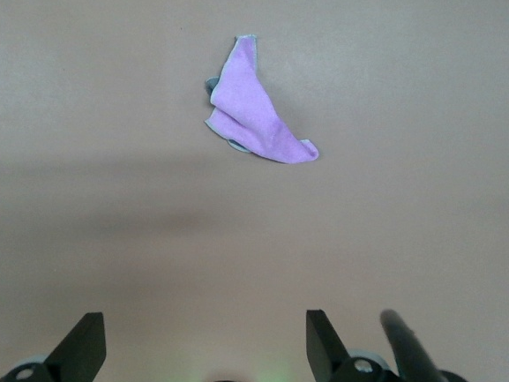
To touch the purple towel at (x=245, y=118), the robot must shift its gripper 4.1 centimetres to the right, 12.8 centimetres up and 39.1 centimetres forward.
